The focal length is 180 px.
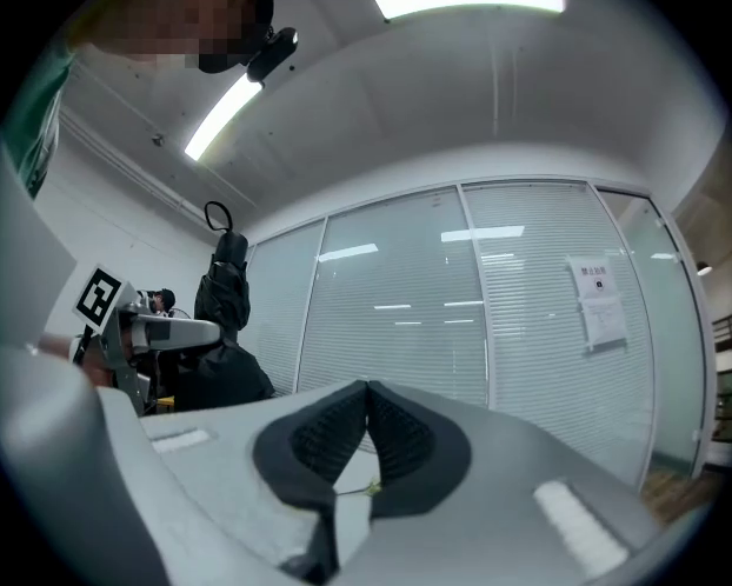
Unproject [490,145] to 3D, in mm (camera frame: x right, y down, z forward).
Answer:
(1122, -1343, 1130)

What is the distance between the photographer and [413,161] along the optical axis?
54.91 inches

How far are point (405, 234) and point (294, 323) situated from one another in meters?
0.993

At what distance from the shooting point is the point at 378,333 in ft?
3.153

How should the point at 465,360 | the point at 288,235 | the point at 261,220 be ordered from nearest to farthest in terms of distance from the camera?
the point at 465,360 → the point at 288,235 → the point at 261,220

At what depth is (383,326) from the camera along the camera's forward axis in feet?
3.169

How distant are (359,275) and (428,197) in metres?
0.781

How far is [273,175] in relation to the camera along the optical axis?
229.0 centimetres

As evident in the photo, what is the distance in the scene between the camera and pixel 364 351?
955 millimetres

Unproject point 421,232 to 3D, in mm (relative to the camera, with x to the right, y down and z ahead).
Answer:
(360, -392, 1084)

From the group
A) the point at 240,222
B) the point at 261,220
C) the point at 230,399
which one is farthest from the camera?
the point at 240,222

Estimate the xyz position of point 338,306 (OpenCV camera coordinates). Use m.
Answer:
(-0.178, 0.087, 1.135)

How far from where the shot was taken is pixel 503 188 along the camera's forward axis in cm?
95.8

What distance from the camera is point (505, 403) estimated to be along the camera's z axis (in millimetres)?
594

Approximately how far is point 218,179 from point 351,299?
302.5 centimetres

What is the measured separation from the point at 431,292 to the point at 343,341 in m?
0.579

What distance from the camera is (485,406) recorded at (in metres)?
0.625

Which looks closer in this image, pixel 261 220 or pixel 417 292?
pixel 417 292

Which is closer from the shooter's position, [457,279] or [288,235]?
[457,279]

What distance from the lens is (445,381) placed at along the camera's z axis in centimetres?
74.0

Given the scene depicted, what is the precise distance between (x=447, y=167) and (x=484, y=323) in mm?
1275

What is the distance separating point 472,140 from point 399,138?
80.4 cm

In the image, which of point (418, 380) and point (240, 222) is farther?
point (240, 222)
